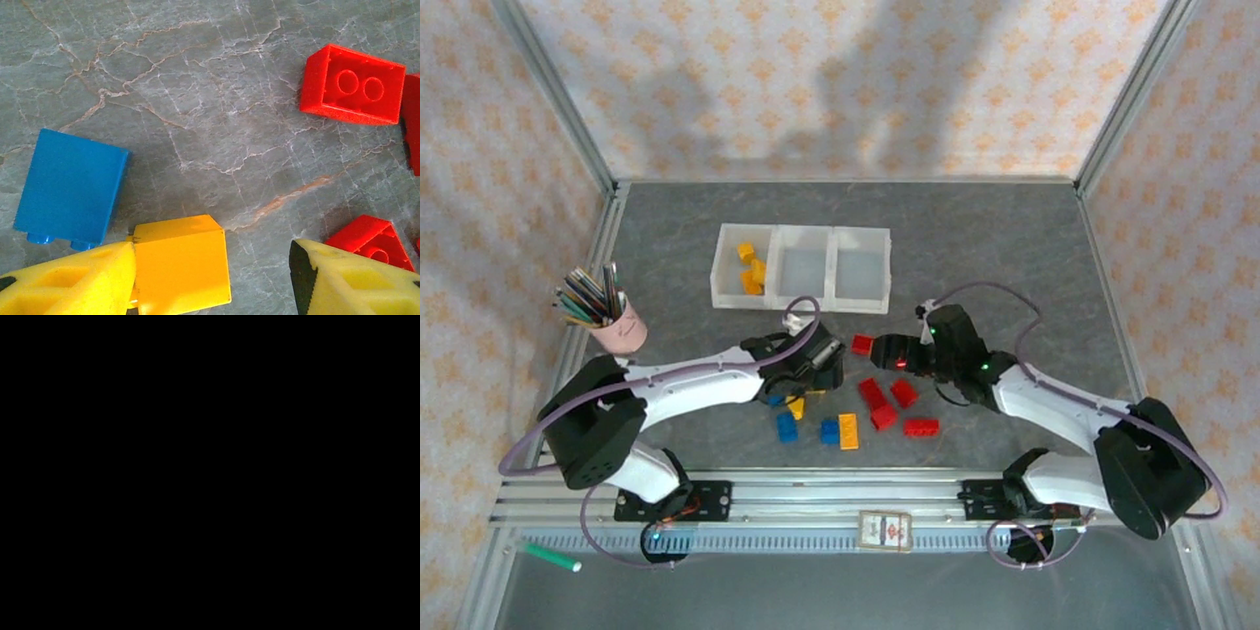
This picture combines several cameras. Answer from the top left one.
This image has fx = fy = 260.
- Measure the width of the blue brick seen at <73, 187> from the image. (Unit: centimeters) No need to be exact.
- 3 cm
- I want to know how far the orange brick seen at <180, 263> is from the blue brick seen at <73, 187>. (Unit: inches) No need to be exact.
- 2 in
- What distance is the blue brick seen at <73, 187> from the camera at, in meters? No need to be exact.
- 0.10 m
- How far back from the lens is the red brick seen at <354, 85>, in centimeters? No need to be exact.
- 13 cm
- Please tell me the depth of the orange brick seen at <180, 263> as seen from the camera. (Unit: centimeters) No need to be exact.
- 10 cm
